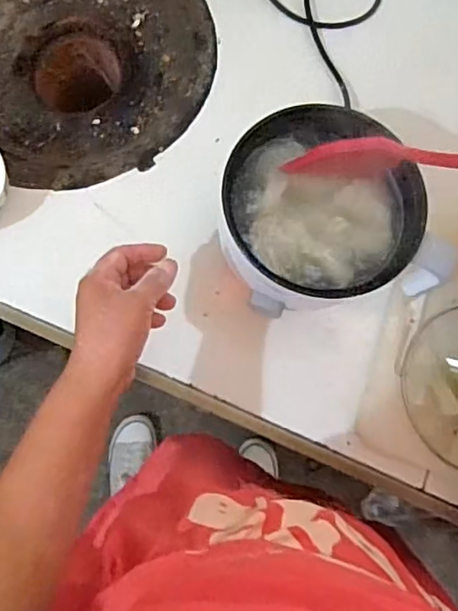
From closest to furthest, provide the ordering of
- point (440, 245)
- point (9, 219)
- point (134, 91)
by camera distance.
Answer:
1. point (440, 245)
2. point (9, 219)
3. point (134, 91)

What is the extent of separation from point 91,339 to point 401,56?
2.000ft

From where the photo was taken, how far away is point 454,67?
74.6 centimetres

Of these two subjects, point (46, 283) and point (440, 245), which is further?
point (46, 283)

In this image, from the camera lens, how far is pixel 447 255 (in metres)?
0.519

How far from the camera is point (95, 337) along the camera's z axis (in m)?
0.425

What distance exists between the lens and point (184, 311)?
61.3 centimetres

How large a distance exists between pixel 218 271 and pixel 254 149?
0.475 ft

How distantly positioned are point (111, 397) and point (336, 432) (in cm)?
27.0

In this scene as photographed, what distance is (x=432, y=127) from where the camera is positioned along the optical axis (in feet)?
2.561

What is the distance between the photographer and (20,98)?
0.686m

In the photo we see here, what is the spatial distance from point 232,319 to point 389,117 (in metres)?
0.404

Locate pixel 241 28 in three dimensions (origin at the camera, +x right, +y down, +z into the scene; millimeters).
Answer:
(16, -327, 653)

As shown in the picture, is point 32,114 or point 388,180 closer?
point 388,180

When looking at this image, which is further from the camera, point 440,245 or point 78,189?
point 78,189

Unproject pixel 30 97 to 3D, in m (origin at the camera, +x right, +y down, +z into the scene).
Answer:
(-0.254, -0.265, 0.694)

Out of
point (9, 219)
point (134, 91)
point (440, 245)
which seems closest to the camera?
point (440, 245)

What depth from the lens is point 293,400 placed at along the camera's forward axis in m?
0.608

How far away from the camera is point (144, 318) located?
43.8 centimetres

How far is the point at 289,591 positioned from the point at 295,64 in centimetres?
53.5

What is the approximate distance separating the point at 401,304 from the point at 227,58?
0.336 meters

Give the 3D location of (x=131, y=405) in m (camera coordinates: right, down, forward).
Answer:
(-0.221, 0.215, 1.333)

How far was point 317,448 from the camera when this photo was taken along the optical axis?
23.73 inches
